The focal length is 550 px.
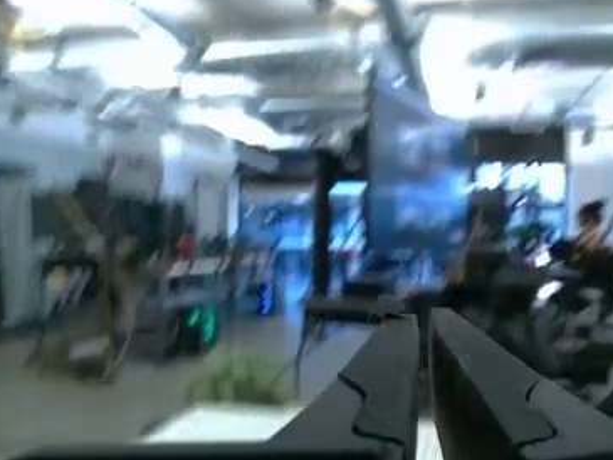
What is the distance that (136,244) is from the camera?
508.9 cm

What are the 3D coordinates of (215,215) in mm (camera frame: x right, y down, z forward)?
(-852, -137, 5369)

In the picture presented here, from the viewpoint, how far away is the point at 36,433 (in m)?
3.23

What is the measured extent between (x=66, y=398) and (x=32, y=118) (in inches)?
107.94

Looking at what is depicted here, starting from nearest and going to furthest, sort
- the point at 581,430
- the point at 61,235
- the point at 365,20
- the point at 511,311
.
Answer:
the point at 581,430
the point at 511,311
the point at 365,20
the point at 61,235

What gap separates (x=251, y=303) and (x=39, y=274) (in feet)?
6.02

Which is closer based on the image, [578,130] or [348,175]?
[348,175]

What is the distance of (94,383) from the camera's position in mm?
4216

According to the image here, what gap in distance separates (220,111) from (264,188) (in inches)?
33.60

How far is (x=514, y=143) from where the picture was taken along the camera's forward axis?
15.550 feet

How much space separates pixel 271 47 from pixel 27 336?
11.015 feet

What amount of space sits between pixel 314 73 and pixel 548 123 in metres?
2.15

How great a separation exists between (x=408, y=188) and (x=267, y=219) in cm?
405.9

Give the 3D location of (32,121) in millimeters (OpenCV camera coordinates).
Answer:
(-2491, -996, 5292)

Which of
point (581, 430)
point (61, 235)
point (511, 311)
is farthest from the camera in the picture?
point (61, 235)

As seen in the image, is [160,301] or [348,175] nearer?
[348,175]

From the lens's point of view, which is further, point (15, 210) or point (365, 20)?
point (15, 210)

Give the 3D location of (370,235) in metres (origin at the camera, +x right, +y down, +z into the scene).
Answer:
(0.146, 0.013, 1.213)

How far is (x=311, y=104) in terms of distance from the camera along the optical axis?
5320 mm

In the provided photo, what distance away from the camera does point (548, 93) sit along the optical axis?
4.69 m

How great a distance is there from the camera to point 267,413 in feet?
1.67

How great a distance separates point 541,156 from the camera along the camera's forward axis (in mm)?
4701

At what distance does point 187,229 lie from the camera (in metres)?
5.31
